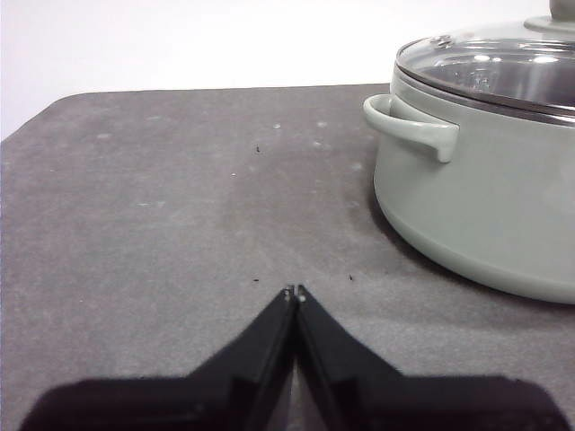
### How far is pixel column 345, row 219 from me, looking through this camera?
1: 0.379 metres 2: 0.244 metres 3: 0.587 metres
1

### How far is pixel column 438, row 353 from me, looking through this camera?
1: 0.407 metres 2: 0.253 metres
2

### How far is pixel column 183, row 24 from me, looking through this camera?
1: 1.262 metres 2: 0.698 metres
2

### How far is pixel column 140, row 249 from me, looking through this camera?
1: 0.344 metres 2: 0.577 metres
1

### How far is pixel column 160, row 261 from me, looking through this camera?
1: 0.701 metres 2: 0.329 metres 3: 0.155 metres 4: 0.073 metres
2

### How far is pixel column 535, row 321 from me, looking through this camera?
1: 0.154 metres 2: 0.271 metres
2

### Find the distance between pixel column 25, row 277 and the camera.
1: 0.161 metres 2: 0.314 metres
2

